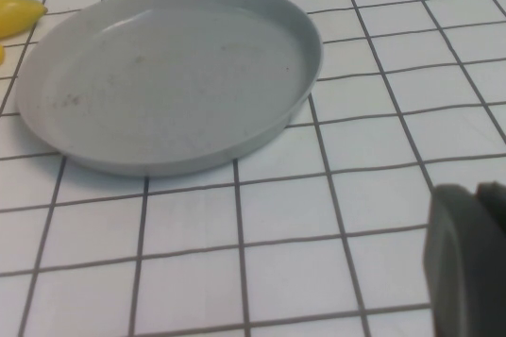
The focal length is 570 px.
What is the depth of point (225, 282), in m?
0.256
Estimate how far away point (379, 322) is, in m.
0.236
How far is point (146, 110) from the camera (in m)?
0.344
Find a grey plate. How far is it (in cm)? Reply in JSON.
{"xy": [169, 77], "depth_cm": 36.7}
